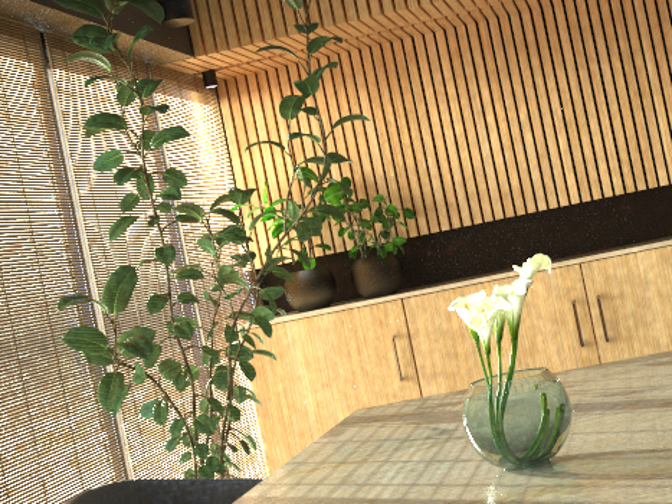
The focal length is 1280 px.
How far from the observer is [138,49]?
7.86m

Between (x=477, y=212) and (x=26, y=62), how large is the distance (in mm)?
3711

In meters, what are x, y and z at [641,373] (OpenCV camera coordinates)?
(1.14, 0.45, 4.68)

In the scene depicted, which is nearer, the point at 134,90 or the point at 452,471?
the point at 452,471

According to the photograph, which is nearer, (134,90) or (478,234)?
(134,90)

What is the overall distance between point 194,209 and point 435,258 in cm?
226

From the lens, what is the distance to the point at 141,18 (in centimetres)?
764

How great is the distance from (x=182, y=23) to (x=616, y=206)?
133 inches

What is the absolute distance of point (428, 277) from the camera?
9489 mm

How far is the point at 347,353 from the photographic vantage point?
28.9 feet

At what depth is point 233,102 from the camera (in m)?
9.56

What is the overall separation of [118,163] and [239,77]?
2780 mm

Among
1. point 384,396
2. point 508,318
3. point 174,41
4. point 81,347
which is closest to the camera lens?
point 508,318

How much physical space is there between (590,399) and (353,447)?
0.83 meters

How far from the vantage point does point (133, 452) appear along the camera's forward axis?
22.7 feet

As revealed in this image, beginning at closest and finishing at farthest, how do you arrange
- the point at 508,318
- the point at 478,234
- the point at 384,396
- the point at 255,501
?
1. the point at 508,318
2. the point at 255,501
3. the point at 384,396
4. the point at 478,234

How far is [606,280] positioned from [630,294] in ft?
0.62

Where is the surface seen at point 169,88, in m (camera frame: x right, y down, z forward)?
(-1.10, -1.09, 8.60)

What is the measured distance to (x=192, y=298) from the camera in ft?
22.6

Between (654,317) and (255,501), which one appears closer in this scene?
(255,501)

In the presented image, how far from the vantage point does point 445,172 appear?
9229mm

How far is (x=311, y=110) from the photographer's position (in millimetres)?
6816

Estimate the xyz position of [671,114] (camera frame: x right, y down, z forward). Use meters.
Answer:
(2.37, -0.97, 8.85)
